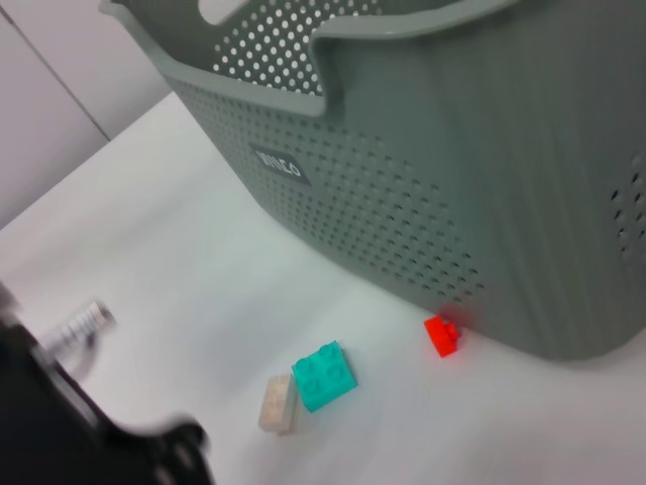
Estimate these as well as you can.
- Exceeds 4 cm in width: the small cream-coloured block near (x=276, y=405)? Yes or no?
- no
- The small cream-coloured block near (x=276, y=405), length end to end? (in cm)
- Maybe 3.5 cm.
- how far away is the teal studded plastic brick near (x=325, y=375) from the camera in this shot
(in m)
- It's roughly 0.349 m from the lens.
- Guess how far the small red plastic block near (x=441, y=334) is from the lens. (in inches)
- 12.9 in.
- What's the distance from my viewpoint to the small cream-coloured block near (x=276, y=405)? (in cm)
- It's roughly 35.5 cm from the lens.
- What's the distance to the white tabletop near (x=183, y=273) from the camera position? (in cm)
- Around 50.6 cm.
